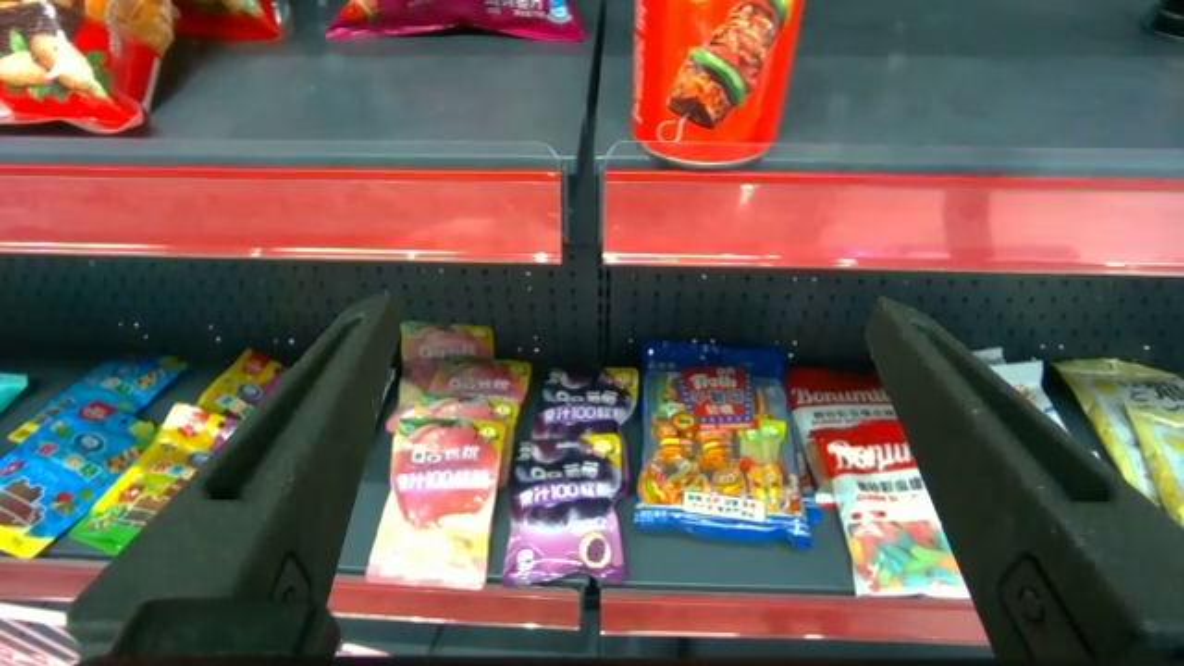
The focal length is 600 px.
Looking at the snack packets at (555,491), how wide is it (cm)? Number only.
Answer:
11.8
